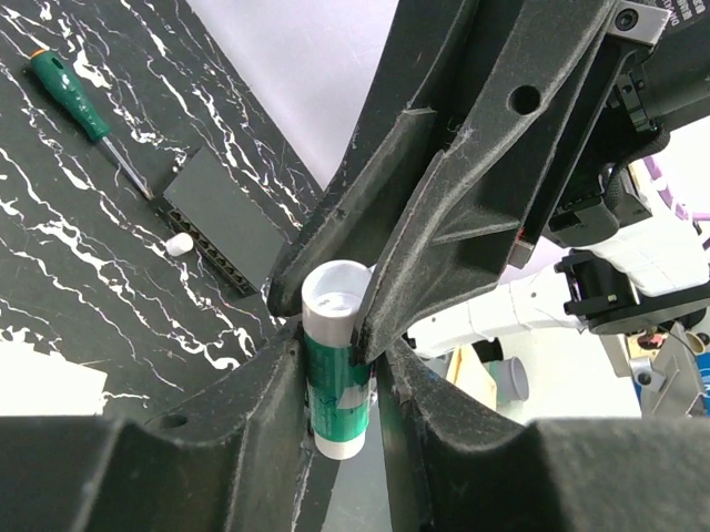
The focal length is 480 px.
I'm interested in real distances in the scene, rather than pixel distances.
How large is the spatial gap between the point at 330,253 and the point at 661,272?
15.44 inches

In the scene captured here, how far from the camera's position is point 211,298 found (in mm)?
541

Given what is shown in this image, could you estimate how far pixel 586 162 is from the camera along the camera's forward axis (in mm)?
255

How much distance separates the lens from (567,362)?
2876 millimetres

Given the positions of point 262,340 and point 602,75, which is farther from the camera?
point 262,340

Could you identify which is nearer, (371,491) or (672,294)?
(672,294)

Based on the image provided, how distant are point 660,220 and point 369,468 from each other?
51.5 centimetres

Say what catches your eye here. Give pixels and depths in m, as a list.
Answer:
- green-handled screwdriver (69,93): 0.443 m

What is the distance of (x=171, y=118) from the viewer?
0.571 metres

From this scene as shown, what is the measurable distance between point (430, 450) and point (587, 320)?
50.9 cm

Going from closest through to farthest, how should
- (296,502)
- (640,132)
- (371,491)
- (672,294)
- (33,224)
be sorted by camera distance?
(640,132), (33,224), (672,294), (296,502), (371,491)

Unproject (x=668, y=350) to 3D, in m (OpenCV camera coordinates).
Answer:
(0.649, 0.176, 0.993)

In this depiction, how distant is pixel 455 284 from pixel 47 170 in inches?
16.46

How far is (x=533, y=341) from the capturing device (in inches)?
121.83

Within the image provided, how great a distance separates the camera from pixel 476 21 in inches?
5.43

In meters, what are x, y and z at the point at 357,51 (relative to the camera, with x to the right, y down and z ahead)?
(0.004, -0.309, 0.691)

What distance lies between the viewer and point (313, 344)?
122mm

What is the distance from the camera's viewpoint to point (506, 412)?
2.843m
